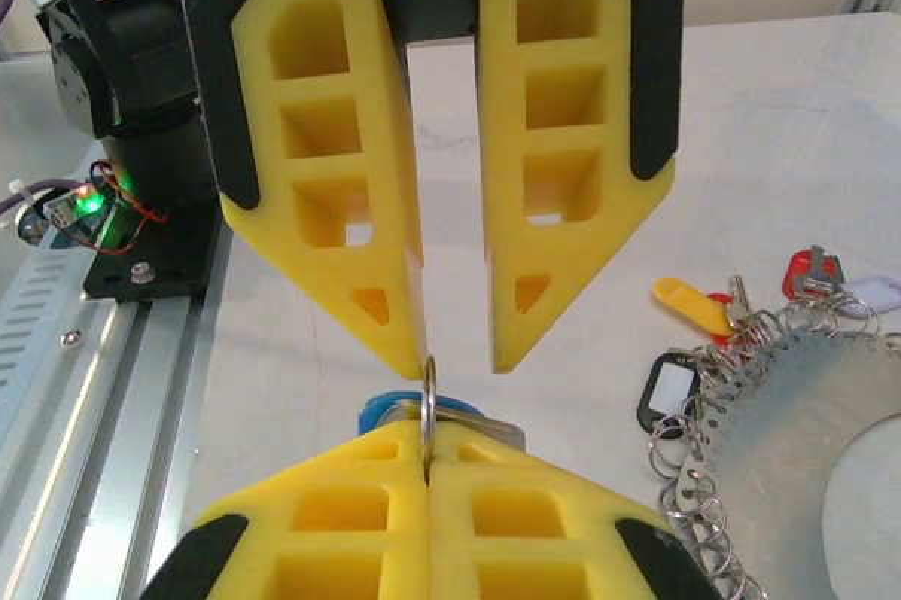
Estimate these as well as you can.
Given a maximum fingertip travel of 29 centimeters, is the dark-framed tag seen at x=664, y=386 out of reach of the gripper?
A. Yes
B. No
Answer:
B. No
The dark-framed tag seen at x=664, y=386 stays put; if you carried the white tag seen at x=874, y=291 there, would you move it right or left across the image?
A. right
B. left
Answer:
B. left
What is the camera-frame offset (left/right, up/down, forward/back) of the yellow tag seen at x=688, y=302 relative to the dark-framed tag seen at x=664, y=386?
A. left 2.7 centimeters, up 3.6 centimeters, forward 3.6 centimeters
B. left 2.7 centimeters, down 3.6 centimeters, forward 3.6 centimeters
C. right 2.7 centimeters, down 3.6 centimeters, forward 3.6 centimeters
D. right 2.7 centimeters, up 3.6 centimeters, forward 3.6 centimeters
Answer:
D. right 2.7 centimeters, up 3.6 centimeters, forward 3.6 centimeters
